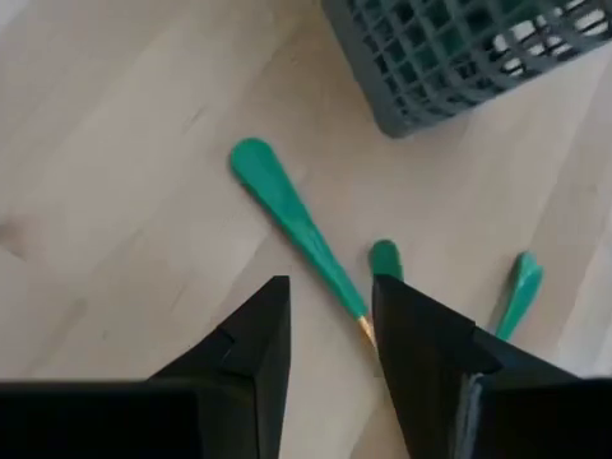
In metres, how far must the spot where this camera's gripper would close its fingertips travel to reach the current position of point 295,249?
0.095

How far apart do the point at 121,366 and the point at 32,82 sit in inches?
4.99

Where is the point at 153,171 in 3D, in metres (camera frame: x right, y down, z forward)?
(-0.069, -0.026, 0.184)

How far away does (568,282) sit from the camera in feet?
0.869

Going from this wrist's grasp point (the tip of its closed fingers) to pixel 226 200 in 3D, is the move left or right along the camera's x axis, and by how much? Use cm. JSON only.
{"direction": "left", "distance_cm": 4.4}

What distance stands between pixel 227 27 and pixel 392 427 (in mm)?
218

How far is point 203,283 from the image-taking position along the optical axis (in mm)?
186

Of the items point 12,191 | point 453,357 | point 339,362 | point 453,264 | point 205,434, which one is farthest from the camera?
point 453,264

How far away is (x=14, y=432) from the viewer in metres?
0.033

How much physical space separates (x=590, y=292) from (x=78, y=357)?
296mm

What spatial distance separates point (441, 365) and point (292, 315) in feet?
0.446

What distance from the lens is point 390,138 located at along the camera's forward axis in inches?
9.08

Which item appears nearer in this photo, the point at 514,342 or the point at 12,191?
the point at 12,191

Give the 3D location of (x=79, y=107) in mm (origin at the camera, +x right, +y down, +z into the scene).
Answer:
(-99, -53, 176)

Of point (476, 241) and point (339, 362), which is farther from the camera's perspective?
point (476, 241)

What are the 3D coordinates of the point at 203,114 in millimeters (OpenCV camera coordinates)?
(-49, -55, 195)

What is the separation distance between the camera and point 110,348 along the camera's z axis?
170 millimetres

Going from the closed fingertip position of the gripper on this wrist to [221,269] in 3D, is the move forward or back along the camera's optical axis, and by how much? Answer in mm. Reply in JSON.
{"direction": "forward", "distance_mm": 80}

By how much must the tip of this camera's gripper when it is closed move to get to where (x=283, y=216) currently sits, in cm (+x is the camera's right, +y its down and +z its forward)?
(-1.7, -2.4, 8.7)

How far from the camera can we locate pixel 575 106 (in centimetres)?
28.7

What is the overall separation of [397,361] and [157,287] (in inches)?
4.91

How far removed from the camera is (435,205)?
0.773 ft

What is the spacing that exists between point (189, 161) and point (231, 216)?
0.105 feet

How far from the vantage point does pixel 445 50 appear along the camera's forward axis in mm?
170

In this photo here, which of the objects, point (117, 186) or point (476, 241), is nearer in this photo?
point (117, 186)

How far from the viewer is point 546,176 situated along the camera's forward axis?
0.883ft

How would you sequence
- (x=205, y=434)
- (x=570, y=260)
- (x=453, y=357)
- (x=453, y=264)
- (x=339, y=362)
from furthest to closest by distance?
1. (x=570, y=260)
2. (x=453, y=264)
3. (x=339, y=362)
4. (x=453, y=357)
5. (x=205, y=434)
